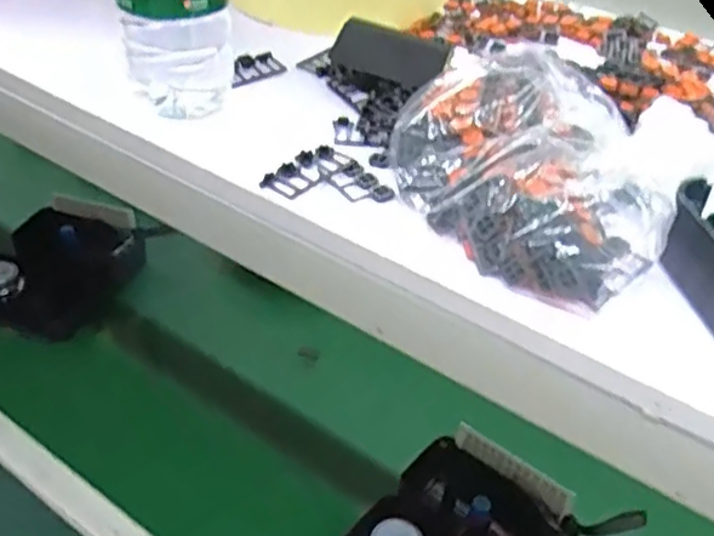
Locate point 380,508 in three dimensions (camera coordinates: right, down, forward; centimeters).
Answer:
(2.4, 25.2, 76.8)

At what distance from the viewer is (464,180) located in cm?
35.8

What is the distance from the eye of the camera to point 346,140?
0.426 m

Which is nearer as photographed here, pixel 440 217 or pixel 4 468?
pixel 440 217

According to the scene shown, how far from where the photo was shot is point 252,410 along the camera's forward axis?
0.908 m

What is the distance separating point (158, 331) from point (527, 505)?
524mm

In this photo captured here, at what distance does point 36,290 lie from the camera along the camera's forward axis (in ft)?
3.342

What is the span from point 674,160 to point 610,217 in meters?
0.062

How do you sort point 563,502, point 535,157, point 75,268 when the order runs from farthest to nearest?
point 75,268 → point 563,502 → point 535,157

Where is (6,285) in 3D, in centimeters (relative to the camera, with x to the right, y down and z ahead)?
(-47.8, 2.4, 100.0)

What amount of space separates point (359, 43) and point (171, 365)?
24.48 inches

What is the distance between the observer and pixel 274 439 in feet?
2.928

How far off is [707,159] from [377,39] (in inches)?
8.13

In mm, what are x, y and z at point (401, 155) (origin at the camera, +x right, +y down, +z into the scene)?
(23, -59, 384)

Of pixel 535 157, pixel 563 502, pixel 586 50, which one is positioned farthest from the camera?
pixel 563 502

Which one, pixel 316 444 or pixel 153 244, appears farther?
pixel 153 244

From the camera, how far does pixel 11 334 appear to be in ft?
3.263

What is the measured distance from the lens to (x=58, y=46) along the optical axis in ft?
2.102

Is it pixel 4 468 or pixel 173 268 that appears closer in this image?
pixel 4 468

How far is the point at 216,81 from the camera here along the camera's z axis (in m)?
0.428

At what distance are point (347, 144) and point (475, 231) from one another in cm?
11.2

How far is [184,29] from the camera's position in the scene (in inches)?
16.19

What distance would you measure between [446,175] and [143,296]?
31.71 inches
